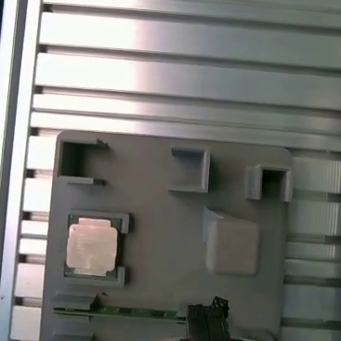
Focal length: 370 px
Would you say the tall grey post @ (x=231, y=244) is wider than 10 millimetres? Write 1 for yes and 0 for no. 1
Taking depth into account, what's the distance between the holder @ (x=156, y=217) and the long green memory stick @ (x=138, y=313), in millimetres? 85
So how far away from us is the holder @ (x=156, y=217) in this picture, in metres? 0.335
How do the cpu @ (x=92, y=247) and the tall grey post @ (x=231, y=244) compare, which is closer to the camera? tall grey post
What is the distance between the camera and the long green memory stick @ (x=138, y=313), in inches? 12.6
